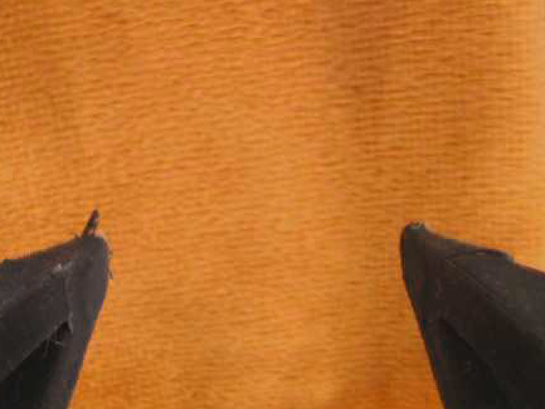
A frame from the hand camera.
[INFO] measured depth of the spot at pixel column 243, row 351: 0.203 meters
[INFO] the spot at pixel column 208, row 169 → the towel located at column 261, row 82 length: 0.024 meters
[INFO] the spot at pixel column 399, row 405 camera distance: 0.204 meters
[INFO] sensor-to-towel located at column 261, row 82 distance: 0.187 meters
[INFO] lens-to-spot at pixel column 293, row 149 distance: 0.191 meters
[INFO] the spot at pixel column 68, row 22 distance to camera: 0.184 meters
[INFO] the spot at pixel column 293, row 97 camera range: 0.188 meters
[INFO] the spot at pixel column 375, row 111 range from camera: 0.188 meters
